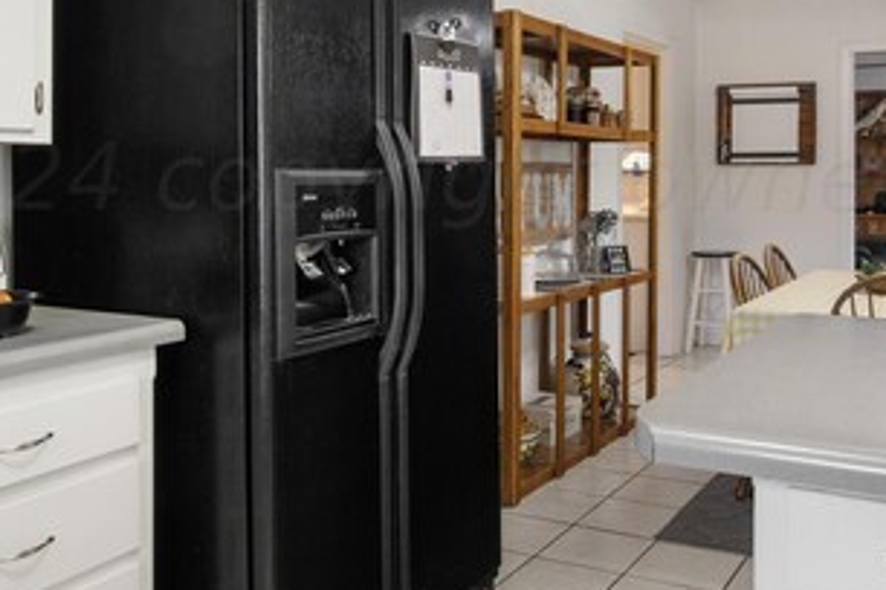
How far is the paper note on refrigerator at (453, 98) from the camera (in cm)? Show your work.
Endpoints: (448, 39), (448, 163)
Real span: about 32.0 cm
Apparent span = 163 - 39 = 124 px
Focal length: about 980 px
Depth = focal length * real span / apparent span = 980 * 32.0 / 124 = 252.9 cm
